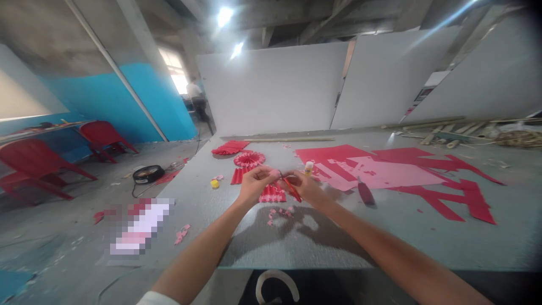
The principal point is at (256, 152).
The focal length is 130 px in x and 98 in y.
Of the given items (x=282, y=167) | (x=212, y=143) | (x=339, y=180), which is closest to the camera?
(x=339, y=180)

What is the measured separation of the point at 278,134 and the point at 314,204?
0.765 m

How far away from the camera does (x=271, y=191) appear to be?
45.0 centimetres

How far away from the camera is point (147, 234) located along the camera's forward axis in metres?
0.386

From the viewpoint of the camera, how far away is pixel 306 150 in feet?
2.359

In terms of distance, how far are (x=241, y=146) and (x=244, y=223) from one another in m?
0.542

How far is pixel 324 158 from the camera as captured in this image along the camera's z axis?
2.068 ft

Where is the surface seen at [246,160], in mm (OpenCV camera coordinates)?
(-47, 48, 646)

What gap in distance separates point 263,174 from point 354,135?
0.845 meters

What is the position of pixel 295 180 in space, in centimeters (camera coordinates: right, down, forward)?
(10.7, 10.0, 36.0)

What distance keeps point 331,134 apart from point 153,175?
2.370 m

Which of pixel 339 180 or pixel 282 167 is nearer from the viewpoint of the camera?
pixel 339 180

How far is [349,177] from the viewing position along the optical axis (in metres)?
0.491

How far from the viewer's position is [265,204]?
404 millimetres

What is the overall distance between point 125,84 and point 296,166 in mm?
3751

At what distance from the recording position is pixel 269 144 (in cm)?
81.5

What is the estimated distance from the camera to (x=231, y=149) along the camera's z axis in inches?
30.44

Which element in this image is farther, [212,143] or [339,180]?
[212,143]

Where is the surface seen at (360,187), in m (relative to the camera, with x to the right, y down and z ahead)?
(0.340, 0.150, 0.438)

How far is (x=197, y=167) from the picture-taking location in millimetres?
662

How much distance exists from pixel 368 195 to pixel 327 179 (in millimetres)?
121

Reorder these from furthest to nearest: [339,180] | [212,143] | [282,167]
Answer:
[212,143], [282,167], [339,180]

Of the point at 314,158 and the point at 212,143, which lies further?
the point at 212,143
